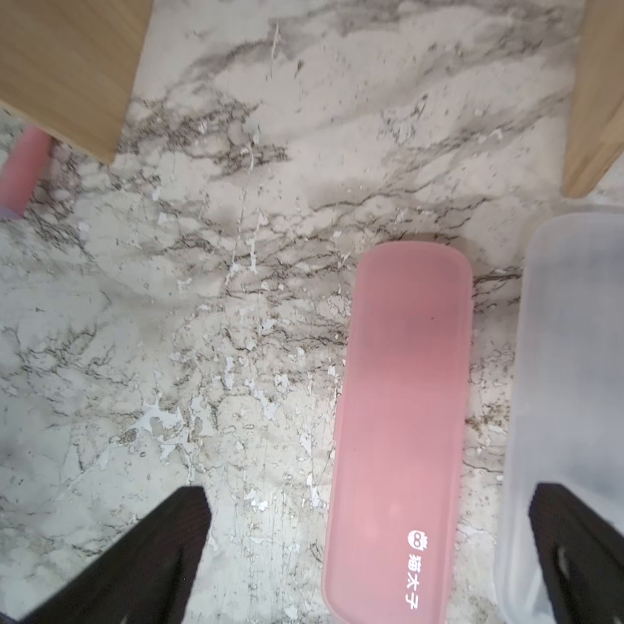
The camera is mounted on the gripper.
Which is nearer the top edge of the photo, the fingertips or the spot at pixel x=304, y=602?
the fingertips
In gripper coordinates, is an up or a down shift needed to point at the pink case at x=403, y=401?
down
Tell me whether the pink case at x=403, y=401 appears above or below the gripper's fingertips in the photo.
above
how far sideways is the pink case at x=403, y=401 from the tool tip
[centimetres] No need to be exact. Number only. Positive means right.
2
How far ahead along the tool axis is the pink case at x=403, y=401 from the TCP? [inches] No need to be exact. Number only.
4
